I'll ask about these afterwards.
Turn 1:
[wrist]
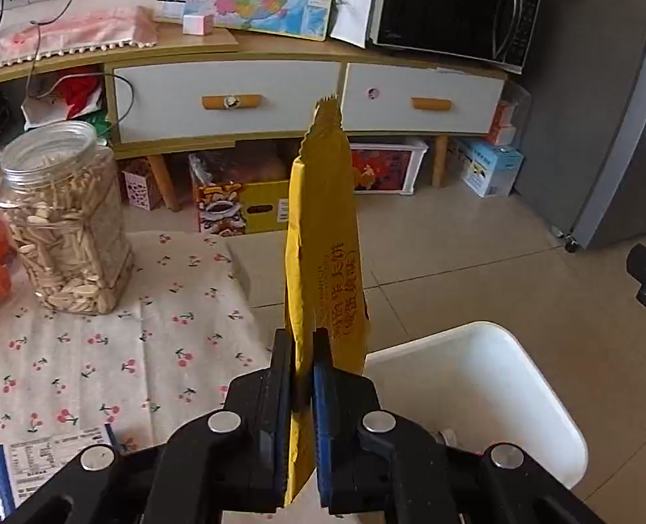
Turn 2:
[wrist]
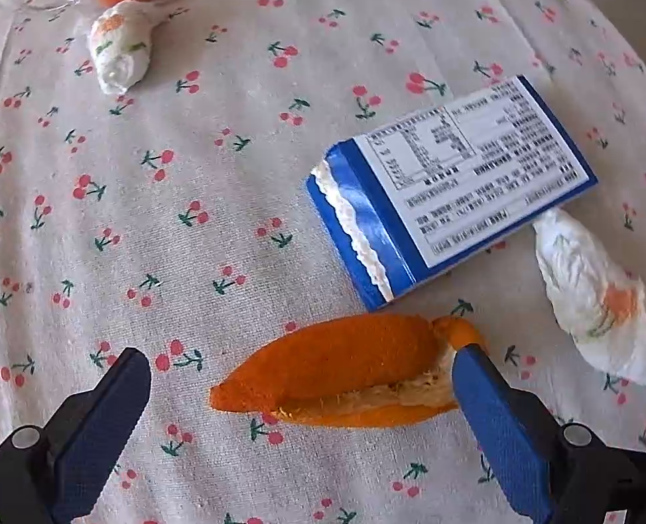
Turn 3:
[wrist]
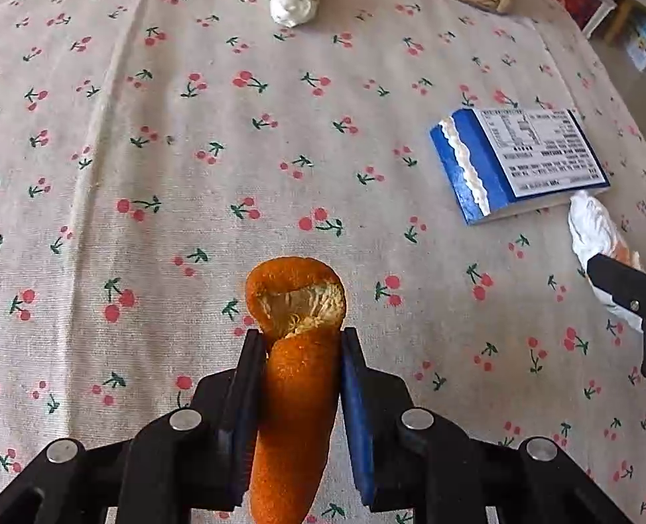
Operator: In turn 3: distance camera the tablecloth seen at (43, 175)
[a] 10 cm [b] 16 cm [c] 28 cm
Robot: b
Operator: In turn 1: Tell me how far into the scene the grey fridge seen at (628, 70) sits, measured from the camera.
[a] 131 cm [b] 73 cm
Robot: b
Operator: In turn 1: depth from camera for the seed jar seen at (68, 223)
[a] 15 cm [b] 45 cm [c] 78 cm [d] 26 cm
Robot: d
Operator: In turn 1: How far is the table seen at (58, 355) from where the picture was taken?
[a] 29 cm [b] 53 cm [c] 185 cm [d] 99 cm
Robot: a
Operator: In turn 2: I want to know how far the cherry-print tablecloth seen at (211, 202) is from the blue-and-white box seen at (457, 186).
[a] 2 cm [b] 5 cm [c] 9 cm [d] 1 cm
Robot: c
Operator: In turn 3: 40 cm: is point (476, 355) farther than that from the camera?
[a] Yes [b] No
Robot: b
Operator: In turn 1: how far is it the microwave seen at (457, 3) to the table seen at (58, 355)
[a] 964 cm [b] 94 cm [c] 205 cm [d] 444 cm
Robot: b
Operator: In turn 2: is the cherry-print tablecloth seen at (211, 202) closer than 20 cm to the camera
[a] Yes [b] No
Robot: a
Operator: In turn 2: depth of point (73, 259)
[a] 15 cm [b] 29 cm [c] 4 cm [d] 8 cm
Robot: a
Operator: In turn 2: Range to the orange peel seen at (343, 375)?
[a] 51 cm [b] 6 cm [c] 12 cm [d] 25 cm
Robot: c
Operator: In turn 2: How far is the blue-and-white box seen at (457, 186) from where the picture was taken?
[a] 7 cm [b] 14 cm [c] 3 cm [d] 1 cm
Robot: b
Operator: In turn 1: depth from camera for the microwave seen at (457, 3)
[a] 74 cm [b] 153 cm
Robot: a
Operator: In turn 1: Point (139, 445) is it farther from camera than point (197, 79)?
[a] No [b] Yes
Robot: a
